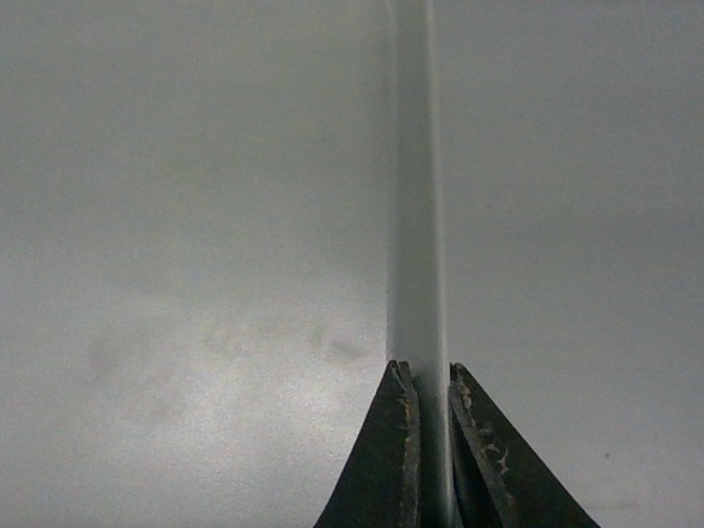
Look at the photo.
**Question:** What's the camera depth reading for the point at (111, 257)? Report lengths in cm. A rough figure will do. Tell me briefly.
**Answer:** The camera is 12 centimetres from the point at (111, 257).

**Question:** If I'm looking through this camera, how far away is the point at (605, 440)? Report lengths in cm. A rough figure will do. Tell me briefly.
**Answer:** I'd estimate 89 centimetres.

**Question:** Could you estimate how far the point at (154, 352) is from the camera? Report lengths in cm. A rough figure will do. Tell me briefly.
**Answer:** Close to 11 centimetres.

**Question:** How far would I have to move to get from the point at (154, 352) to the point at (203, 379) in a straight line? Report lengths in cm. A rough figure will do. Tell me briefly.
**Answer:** Looks like 1 centimetre.

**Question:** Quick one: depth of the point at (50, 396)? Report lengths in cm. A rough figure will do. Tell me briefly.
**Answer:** I'd estimate 11 centimetres.

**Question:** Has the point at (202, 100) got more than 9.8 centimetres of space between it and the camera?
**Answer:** Yes

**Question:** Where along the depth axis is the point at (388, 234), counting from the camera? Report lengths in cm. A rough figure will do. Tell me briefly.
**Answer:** Its depth is about 12 centimetres.

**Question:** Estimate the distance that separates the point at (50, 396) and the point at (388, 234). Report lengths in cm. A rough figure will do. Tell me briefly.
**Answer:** It's about 7 centimetres.

